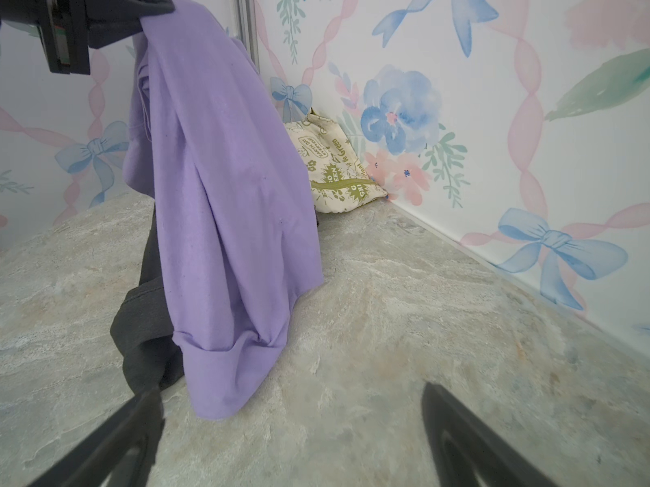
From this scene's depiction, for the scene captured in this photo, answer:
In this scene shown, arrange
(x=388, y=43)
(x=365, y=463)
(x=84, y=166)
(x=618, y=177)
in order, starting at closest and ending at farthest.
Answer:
(x=365, y=463) → (x=618, y=177) → (x=388, y=43) → (x=84, y=166)

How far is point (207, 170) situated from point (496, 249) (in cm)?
48.5

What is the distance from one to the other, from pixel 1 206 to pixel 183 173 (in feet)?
1.643

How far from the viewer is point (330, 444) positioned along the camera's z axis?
315 millimetres

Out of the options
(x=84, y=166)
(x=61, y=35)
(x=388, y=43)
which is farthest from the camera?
(x=84, y=166)

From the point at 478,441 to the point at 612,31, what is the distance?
0.426m

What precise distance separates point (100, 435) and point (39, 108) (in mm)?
608

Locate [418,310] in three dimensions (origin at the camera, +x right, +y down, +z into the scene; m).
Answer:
(0.138, 0.095, 0.432)

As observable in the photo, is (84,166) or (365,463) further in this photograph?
(84,166)

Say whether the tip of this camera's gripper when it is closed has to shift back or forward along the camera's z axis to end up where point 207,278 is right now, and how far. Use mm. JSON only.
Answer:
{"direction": "forward", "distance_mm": 156}

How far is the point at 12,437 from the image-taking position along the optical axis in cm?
27.7

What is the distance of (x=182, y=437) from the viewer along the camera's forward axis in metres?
0.299

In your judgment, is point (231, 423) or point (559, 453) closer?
point (231, 423)

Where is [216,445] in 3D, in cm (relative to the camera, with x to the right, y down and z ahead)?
(-12.5, 21.6, 30.0)

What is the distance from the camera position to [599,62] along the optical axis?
0.329m

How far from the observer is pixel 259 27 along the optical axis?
1.971 ft

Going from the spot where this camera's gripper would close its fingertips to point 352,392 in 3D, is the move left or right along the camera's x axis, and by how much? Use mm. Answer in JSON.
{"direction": "right", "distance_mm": 45}

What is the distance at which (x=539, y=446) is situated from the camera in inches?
13.44

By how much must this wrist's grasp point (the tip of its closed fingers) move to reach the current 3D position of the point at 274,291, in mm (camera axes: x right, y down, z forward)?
(-51, 4, 228)

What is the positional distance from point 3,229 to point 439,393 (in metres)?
0.743

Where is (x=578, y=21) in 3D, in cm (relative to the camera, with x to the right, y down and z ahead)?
(26.5, -22.0, 32.3)

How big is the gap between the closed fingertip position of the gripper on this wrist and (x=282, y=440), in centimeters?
27.4

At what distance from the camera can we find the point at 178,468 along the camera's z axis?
0.283m

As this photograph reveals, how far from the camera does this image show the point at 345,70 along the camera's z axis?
1.704ft

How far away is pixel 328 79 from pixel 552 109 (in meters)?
0.364

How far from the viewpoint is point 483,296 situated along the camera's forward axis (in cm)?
45.8

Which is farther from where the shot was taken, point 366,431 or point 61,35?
point 366,431
